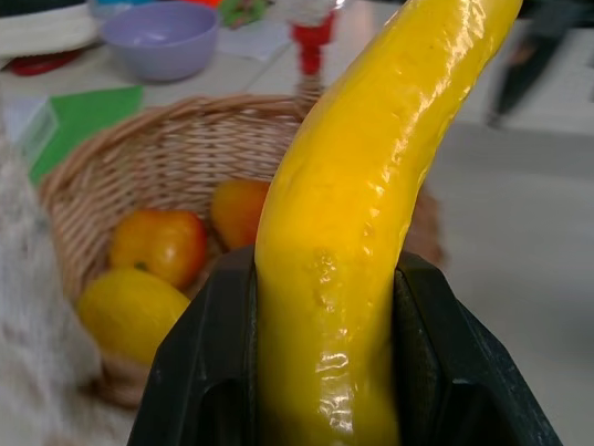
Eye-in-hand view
Input: depth of the banana @ x=364, y=216
Roughly is fine. Spell it out.
Output: Eight centimetres
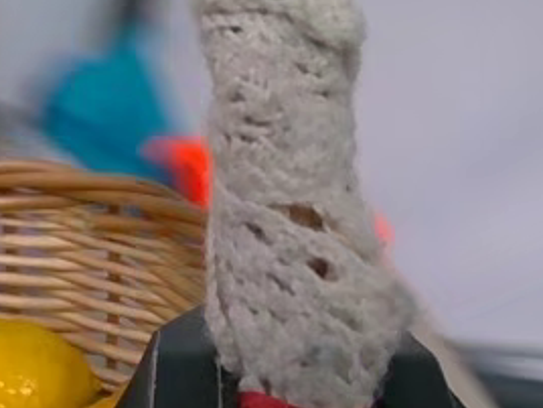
Input: depth of the point at x=331, y=151
Roughly is fine. Spell it out.
Output: Six centimetres
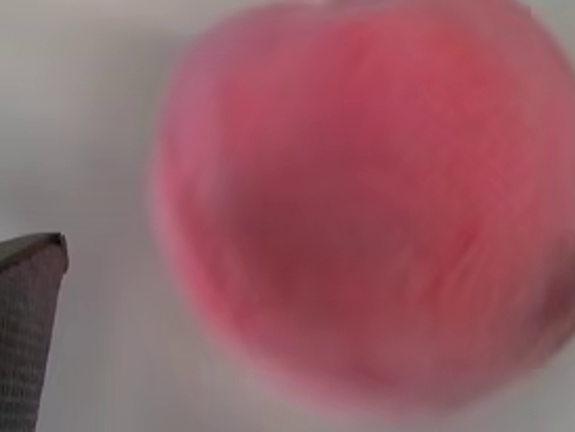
Input: depth of the peach @ x=385, y=181
Roughly is fine. Spell it out.
Output: Ten centimetres
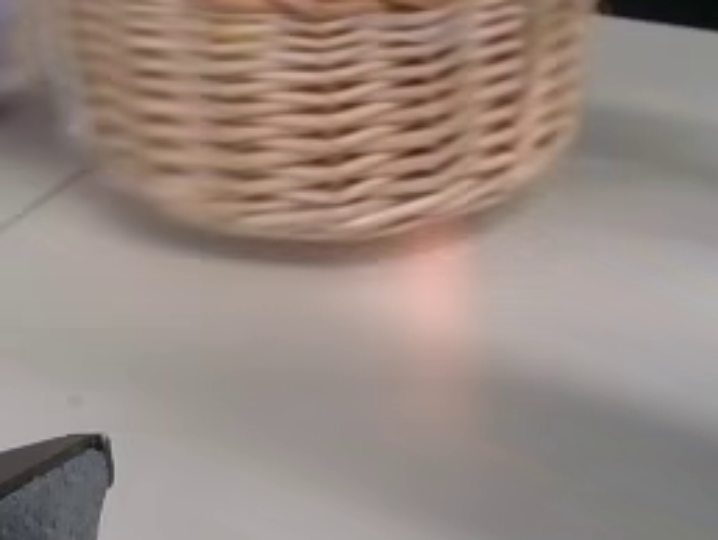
Input: depth of the point at x=201, y=265
Roughly is fine. Spell it out.
Output: Forty centimetres
